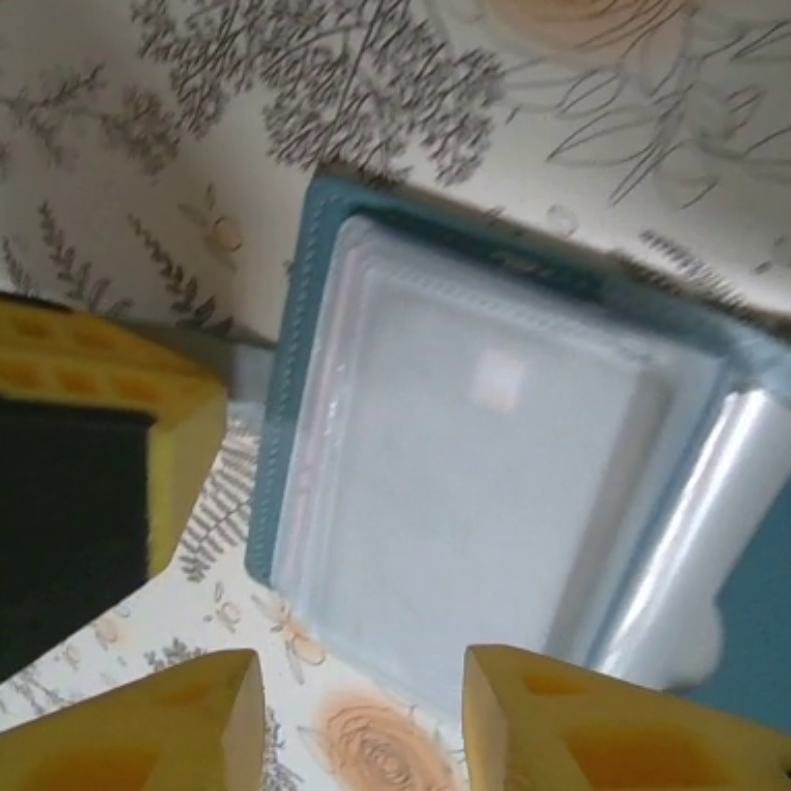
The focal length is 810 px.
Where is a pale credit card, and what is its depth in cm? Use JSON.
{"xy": [483, 458], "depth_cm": 14.6}
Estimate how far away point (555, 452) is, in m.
0.14
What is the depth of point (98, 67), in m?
0.17
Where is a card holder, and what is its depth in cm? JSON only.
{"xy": [290, 365], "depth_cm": 17.2}
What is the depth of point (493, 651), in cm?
8.7
